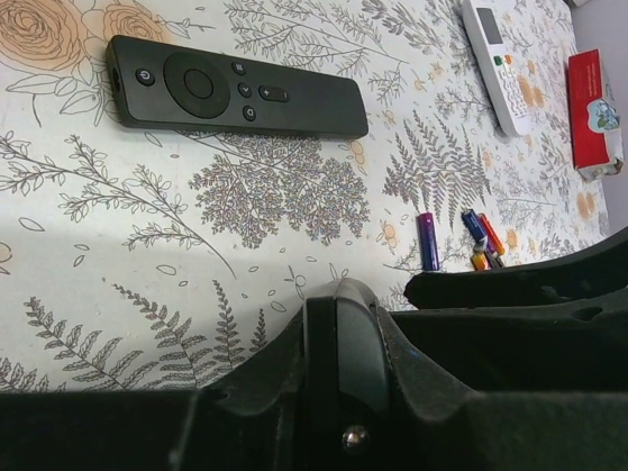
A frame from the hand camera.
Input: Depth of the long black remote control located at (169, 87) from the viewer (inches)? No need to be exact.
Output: 8 inches
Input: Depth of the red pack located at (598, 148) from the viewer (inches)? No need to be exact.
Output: 23 inches
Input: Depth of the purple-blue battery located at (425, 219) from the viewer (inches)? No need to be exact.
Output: 13 inches
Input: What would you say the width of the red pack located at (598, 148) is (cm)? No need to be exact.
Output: 6 centimeters
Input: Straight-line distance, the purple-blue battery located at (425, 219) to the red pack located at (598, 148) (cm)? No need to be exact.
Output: 41 centimeters
